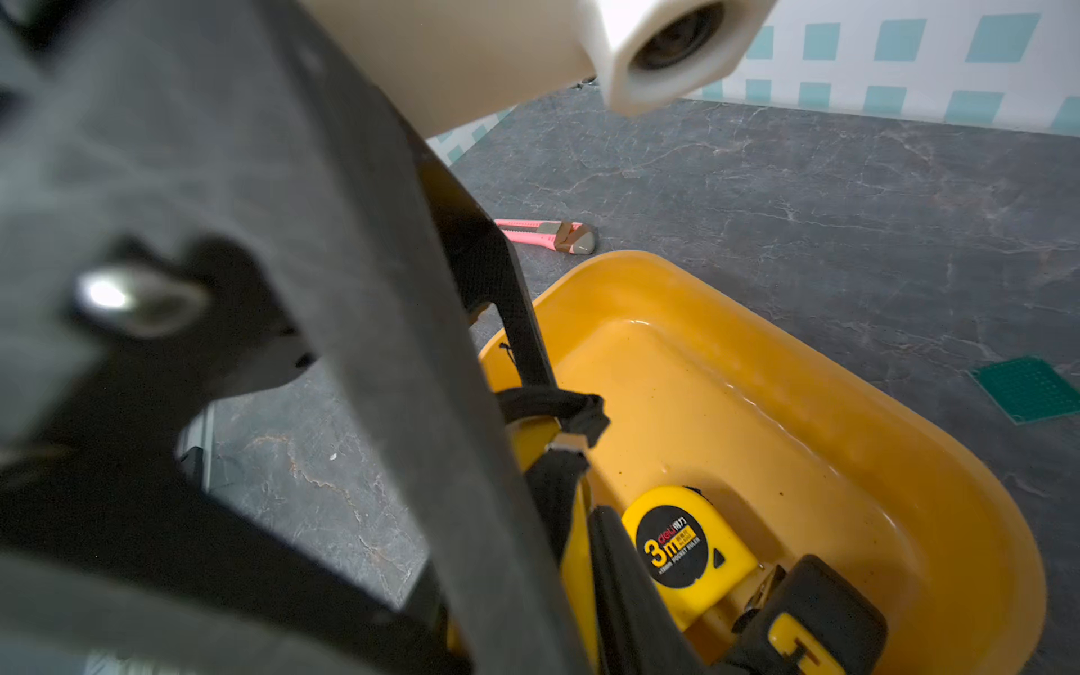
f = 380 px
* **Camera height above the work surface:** 259 mm
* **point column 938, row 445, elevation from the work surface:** 63 mm
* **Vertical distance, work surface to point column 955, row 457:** 64 mm
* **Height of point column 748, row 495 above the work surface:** 0 mm
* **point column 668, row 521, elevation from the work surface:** 30 mm
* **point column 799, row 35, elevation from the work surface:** 41 mm
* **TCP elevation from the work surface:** 162 mm
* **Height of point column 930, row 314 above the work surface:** 0 mm
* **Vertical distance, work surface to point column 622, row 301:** 22 mm
